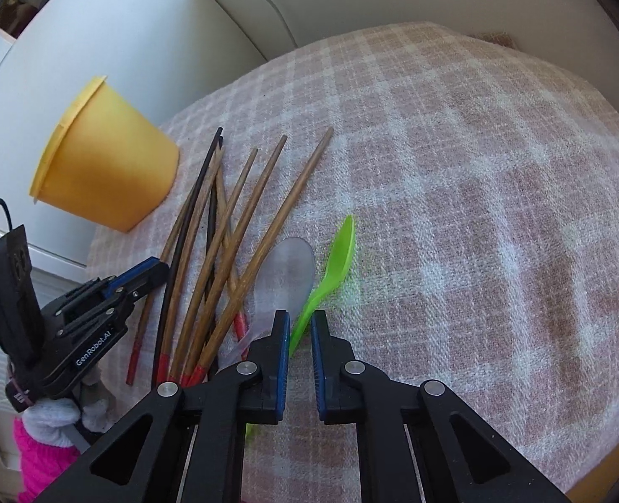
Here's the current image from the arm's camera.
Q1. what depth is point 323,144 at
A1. ~16.2 cm

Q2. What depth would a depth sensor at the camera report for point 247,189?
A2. ~18.0 cm

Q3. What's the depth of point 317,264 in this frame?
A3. ~13.7 cm

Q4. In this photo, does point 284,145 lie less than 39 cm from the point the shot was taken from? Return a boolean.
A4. true

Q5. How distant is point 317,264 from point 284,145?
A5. ~9.8 cm

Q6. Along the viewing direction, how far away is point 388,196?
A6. ~13.2 cm

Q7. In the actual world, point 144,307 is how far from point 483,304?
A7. ~24.0 cm

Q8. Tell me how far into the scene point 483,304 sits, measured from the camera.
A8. ~9.4 cm

